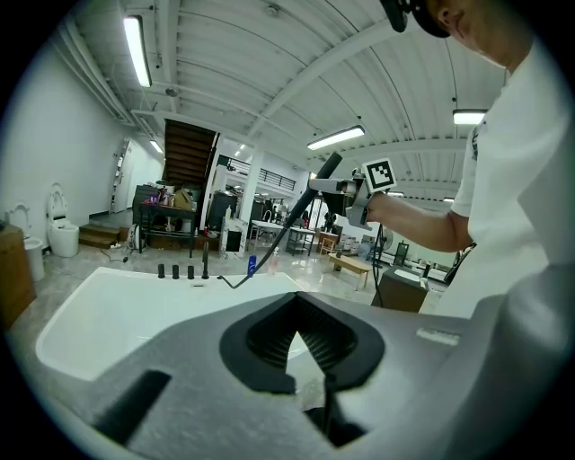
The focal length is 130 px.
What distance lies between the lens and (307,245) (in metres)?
4.79

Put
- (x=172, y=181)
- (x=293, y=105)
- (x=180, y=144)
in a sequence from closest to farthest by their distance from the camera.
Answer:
(x=293, y=105), (x=180, y=144), (x=172, y=181)

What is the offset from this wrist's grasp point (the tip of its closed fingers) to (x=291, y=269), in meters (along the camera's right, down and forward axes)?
(-0.018, 0.848, 2.790)

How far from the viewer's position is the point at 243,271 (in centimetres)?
229.2

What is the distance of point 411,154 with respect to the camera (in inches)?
82.37

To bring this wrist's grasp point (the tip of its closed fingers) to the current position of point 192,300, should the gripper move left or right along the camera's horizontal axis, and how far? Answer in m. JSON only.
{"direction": "left", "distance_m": 0.575}

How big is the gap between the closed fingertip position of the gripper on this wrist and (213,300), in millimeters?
836

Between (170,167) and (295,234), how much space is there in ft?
14.62

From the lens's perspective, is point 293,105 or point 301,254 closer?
point 293,105

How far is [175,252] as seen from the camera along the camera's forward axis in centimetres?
217.0

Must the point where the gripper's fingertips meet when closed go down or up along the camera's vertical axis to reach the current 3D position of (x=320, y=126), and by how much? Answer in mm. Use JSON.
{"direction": "up", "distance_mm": 2010}

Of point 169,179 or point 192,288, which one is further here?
point 169,179

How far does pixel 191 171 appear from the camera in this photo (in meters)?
3.58

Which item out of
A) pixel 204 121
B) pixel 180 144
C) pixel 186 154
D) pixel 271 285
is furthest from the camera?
pixel 186 154

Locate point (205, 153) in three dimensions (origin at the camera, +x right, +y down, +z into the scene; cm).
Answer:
(-246.0, -212.4, 319.9)

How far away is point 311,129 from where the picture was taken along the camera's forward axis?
241.7 centimetres

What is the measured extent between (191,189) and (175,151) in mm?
1226

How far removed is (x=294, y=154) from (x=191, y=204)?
115.97 inches

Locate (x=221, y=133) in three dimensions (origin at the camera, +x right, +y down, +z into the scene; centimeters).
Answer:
(-180.6, -242.4, 284.7)

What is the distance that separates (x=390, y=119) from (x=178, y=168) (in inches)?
210.36

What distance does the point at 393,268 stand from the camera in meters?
1.51

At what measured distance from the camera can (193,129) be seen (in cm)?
250.4

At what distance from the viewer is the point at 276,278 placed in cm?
115.2

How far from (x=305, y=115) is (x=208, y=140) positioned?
2.60m

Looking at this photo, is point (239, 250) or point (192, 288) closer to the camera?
point (192, 288)

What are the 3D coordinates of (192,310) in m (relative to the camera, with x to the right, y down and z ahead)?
(-0.519, 0.432, 0.554)

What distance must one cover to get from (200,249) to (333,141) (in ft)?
11.27
